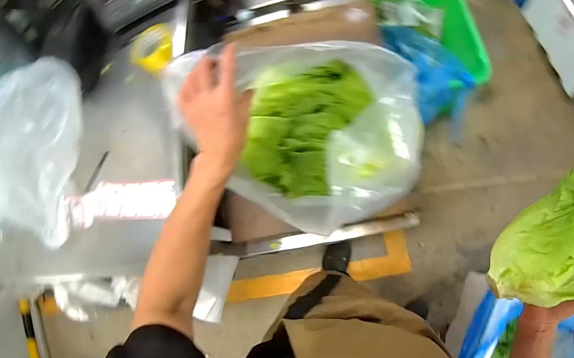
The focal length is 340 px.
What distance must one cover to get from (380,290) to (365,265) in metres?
0.120

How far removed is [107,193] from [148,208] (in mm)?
116

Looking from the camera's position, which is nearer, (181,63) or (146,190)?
(181,63)

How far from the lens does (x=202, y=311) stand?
1018 mm

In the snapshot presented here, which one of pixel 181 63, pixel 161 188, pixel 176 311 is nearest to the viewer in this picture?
pixel 176 311

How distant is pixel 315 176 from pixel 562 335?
2.723 feet

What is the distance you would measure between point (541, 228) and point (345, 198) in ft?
0.851

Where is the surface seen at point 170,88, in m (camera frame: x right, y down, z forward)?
(-0.159, -0.120, 0.433)

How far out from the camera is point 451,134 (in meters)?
1.222

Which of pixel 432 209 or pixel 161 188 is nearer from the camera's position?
pixel 161 188

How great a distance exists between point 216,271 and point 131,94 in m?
0.565

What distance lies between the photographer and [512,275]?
261mm

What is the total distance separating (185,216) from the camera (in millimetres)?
387

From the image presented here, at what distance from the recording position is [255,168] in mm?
748

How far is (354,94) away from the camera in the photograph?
0.599m

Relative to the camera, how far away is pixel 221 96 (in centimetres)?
41.2

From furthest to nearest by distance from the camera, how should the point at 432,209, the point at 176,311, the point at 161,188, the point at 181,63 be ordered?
the point at 432,209
the point at 161,188
the point at 181,63
the point at 176,311

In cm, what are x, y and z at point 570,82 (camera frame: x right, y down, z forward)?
(107.0, -38.9, 94.3)

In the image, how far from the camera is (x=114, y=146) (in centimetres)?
73.9

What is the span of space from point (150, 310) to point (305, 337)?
177 mm

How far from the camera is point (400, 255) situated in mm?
1250

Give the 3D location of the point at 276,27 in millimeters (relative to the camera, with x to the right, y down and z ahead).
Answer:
(-41, -419, 884)
